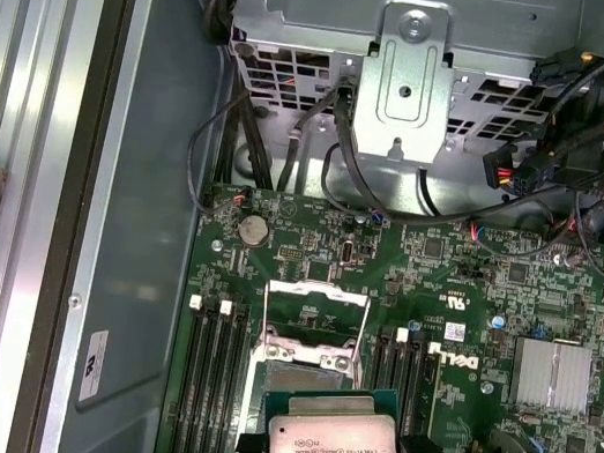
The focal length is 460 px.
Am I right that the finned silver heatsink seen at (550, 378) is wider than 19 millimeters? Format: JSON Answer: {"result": true}
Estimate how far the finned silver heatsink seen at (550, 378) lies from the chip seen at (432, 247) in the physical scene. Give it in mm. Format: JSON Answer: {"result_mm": 111}
